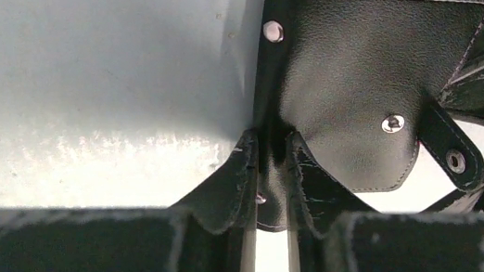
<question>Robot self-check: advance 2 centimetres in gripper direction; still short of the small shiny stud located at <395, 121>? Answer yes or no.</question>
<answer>No.</answer>
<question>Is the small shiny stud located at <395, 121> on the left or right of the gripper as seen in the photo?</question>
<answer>Right.</answer>
